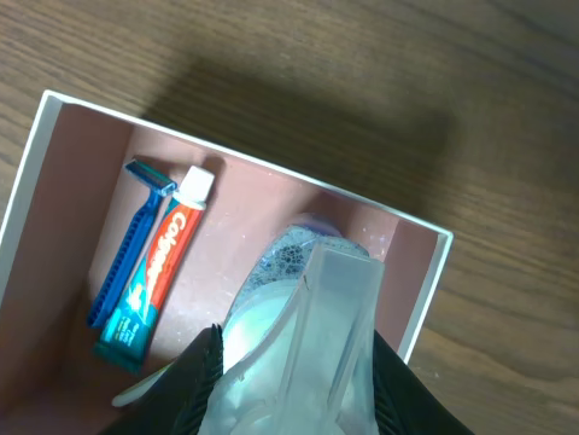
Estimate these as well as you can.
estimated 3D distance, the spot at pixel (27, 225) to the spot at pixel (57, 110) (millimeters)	56
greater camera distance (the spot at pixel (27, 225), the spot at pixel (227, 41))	spot at pixel (227, 41)
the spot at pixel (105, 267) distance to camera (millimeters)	265
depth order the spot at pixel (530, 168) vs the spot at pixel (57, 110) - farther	spot at pixel (530, 168)
